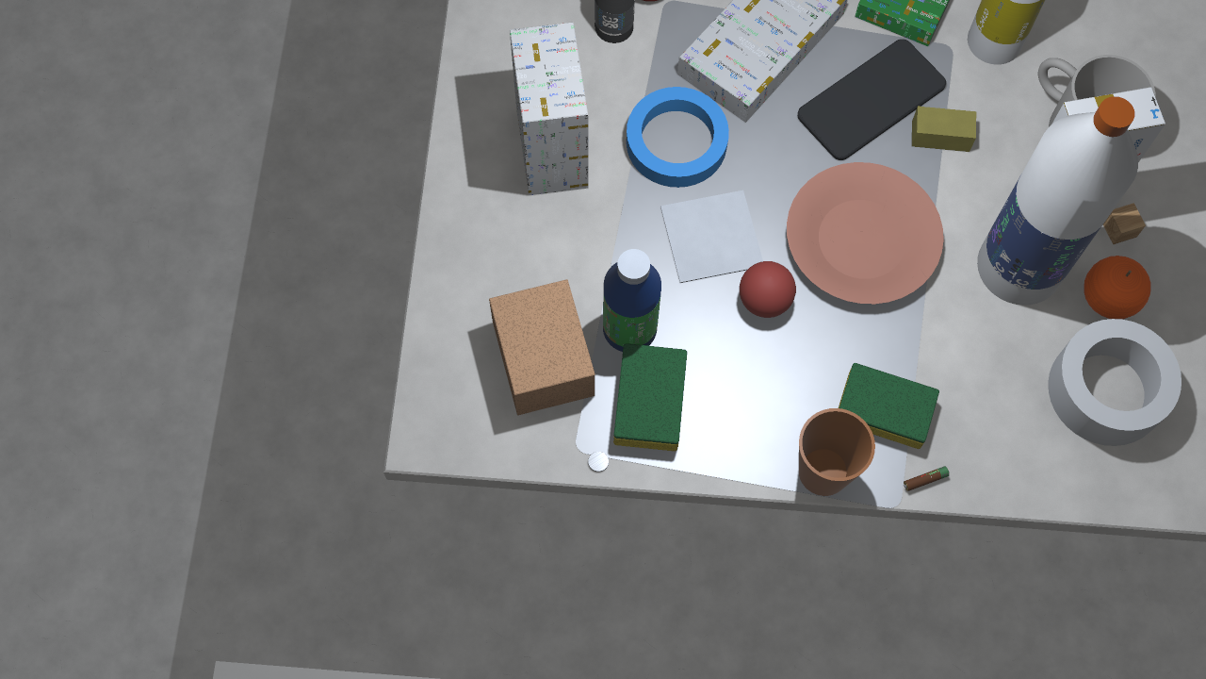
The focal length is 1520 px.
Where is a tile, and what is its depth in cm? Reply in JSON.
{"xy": [711, 236], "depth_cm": 157.4}
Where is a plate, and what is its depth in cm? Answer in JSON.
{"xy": [865, 233], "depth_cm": 157.5}
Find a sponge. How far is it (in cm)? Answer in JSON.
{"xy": [650, 397], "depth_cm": 148.0}
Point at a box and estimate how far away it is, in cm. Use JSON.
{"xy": [550, 107], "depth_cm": 145.7}
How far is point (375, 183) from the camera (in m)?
2.531
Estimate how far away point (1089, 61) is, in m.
1.561
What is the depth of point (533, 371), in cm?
145.5
